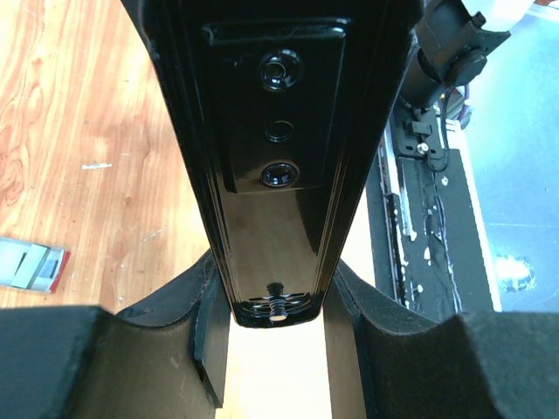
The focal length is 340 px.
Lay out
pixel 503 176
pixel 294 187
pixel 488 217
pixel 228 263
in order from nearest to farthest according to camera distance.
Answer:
1. pixel 294 187
2. pixel 228 263
3. pixel 488 217
4. pixel 503 176

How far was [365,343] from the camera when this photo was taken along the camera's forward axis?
0.070 m

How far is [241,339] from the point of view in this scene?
1.045 feet

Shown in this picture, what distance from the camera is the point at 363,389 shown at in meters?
0.066

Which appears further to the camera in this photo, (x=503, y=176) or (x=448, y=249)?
(x=503, y=176)

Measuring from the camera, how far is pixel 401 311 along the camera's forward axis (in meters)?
0.082

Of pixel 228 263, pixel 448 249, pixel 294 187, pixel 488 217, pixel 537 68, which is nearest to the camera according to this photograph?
pixel 294 187

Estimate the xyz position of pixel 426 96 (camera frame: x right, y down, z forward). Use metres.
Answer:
(0.182, -0.149, 0.436)

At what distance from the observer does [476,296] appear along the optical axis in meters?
0.401

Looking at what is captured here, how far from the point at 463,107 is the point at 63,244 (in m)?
0.540

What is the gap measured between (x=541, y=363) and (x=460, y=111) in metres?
0.550

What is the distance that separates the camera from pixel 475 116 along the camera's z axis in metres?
0.510

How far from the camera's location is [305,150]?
0.067 m

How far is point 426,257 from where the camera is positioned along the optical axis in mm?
403

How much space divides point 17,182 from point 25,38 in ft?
0.550

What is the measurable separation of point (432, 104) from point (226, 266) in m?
0.448

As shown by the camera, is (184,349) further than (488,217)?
No

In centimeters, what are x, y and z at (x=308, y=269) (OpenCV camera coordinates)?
(0.7, 1.7, 10.3)

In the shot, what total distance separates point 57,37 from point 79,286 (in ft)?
0.904

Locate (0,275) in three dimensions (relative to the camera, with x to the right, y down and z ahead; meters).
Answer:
(-0.236, 0.052, 0.279)

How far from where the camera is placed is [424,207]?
427mm

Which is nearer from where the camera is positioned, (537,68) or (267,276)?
(267,276)
